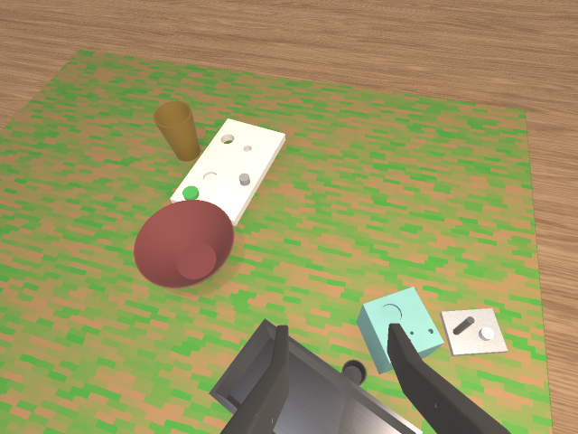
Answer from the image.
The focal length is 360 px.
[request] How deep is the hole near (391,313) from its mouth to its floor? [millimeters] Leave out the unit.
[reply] 4
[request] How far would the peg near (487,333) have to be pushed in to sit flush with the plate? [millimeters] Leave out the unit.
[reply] 11
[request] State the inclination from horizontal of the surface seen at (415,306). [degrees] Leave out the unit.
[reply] 0
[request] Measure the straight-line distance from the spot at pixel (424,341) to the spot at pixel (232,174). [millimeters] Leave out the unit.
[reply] 412
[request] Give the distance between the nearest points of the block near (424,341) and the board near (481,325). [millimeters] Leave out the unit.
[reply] 33
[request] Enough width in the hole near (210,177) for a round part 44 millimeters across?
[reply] no
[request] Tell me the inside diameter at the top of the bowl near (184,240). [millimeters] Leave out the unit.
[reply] 142
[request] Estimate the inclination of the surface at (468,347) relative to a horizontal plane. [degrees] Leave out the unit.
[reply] 0
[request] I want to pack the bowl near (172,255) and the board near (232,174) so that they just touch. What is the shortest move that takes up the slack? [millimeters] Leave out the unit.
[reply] 34
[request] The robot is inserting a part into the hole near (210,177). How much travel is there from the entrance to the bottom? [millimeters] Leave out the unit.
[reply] 6
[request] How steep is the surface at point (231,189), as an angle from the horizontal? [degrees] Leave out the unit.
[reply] 0
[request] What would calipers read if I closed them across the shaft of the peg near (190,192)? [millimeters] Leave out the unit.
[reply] 27
